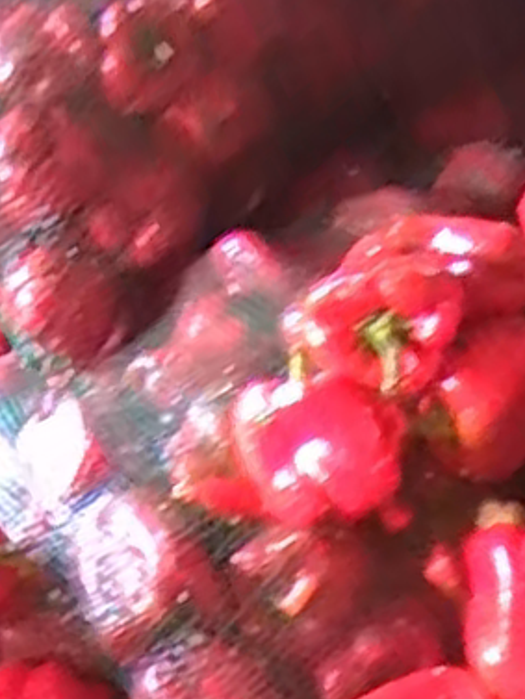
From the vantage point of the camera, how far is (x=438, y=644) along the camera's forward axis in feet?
2.643

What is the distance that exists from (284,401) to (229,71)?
0.320 meters

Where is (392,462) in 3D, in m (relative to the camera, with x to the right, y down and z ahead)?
(0.083, 0.073, 0.794)

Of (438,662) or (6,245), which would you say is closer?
(438,662)

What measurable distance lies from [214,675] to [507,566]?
7.83 inches

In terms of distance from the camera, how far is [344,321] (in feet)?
2.552

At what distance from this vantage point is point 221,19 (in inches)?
38.41

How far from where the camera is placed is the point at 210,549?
0.799 m

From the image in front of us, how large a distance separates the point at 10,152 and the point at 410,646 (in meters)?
0.471

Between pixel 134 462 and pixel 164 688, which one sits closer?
pixel 164 688

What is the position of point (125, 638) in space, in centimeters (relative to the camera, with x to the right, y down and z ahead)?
(-8.9, 18.8, 79.8)

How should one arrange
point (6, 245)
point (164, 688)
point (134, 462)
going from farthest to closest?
point (6, 245)
point (134, 462)
point (164, 688)

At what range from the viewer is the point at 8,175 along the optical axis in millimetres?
951

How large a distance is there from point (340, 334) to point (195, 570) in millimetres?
178

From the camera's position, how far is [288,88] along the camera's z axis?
1006 millimetres

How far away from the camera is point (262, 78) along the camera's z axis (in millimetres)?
995

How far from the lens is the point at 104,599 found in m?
0.807

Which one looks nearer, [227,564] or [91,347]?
[227,564]

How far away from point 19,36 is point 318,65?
0.246 metres

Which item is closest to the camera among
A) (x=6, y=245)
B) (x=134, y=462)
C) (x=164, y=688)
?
(x=164, y=688)

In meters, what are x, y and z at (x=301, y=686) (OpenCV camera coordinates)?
(0.025, 0.217, 0.793)

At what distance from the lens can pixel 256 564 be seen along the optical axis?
0.814m

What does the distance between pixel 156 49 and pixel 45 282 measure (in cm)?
20.1
